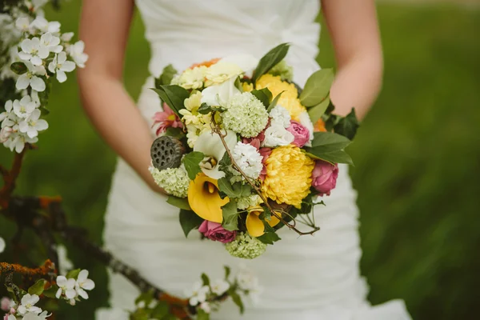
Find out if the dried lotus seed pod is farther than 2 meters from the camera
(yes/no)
no

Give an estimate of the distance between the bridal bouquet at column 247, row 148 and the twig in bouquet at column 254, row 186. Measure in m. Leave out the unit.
0.053

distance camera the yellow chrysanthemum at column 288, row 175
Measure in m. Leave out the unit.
1.167

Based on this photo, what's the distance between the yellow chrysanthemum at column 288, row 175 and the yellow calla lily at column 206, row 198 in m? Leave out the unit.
0.126

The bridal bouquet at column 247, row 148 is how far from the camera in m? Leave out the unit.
1.137

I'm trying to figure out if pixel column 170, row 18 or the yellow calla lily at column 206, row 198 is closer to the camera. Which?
yellow calla lily at column 206, row 198

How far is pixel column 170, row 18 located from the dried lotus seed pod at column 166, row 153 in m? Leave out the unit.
0.409

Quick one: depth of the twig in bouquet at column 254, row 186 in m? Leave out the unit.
1.143

